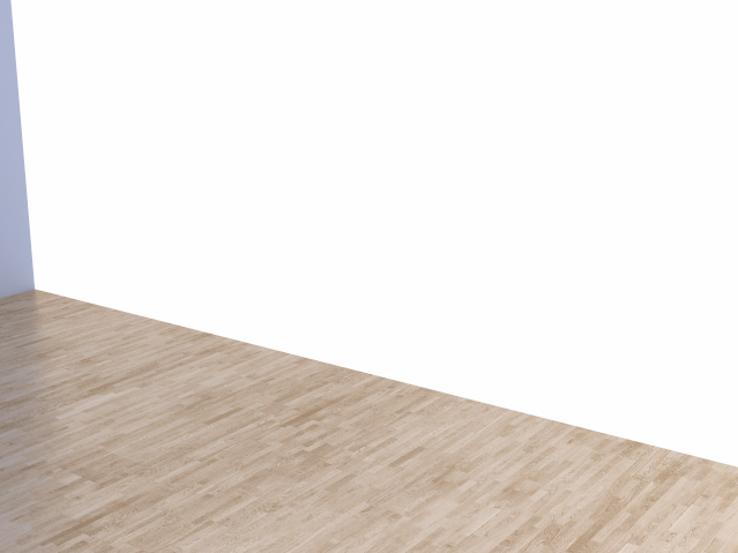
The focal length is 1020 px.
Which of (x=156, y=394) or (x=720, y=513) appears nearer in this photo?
(x=720, y=513)

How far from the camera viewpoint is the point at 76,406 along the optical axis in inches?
160

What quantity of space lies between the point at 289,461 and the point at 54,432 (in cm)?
93

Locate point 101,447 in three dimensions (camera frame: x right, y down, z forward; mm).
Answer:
(-966, 615, 3696)

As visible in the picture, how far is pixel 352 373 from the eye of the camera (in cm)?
442

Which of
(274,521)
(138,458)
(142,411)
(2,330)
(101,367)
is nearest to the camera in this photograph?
(274,521)

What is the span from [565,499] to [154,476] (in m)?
1.36

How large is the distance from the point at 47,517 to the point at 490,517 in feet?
4.49

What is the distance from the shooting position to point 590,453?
363cm

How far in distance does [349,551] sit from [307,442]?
0.77 m

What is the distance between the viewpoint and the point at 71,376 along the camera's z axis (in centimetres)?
440

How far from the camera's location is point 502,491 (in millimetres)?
3355

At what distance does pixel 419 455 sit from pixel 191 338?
1.67 meters

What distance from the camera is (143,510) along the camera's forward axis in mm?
3234

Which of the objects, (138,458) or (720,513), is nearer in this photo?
(720,513)

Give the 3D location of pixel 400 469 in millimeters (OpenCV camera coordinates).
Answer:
(105, 654, 3512)

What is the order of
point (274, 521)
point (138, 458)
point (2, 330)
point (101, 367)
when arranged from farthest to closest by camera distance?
point (2, 330), point (101, 367), point (138, 458), point (274, 521)

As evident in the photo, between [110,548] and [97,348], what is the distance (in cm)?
189

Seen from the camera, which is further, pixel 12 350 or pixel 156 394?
pixel 12 350

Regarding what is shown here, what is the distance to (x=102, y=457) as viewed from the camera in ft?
11.8

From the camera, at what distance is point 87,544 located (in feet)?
9.96

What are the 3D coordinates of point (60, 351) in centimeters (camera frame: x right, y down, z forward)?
(-143, 35, 473)

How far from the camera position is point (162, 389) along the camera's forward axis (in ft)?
13.9
